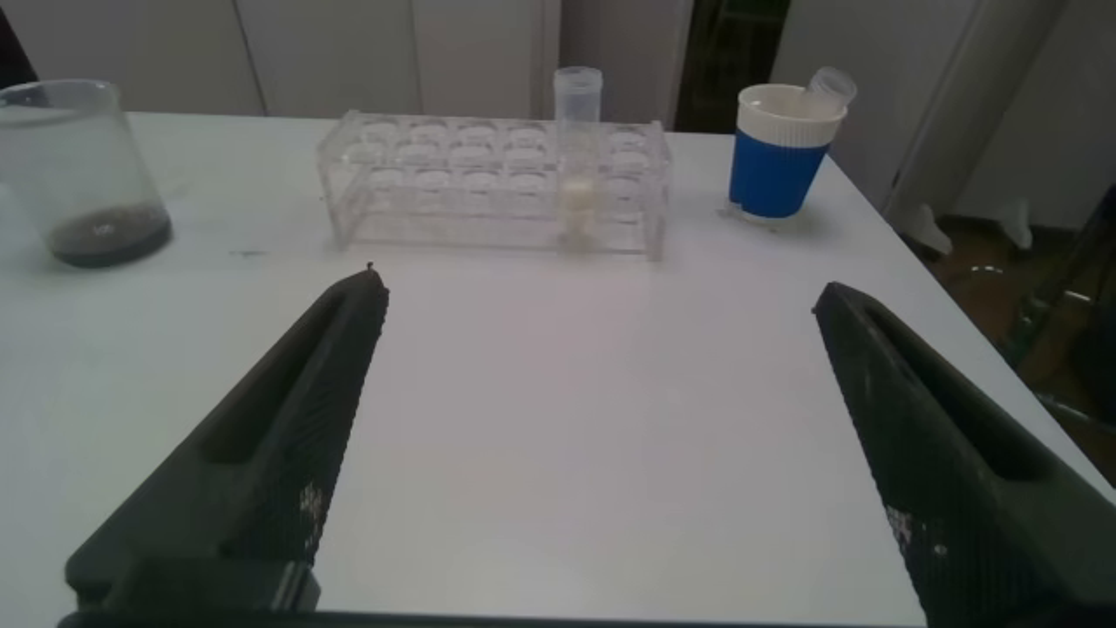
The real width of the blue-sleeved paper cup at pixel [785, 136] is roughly 6.5 cm.
